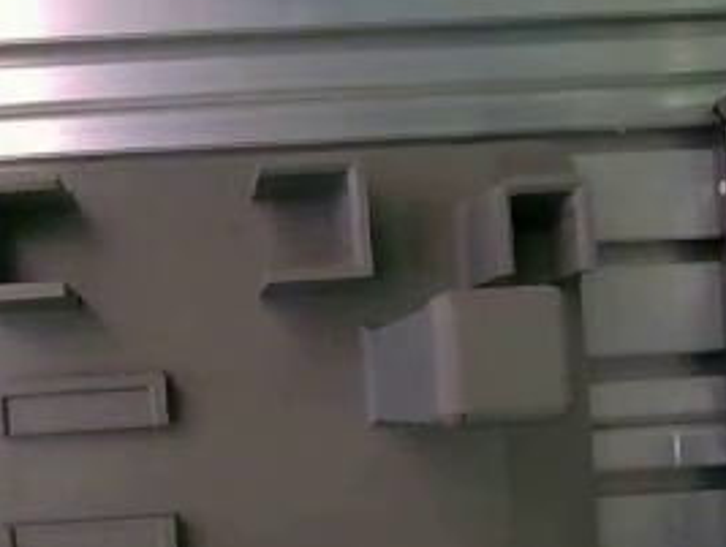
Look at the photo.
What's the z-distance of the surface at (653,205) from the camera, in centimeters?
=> approximately 39.4 cm
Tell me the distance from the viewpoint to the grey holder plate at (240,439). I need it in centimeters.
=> approximately 35.5 cm
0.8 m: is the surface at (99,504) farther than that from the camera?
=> no
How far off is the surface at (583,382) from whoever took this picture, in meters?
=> approximately 0.378 m
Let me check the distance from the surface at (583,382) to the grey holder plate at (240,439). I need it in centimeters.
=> approximately 11.9 cm
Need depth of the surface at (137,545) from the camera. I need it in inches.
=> approximately 13.2 in
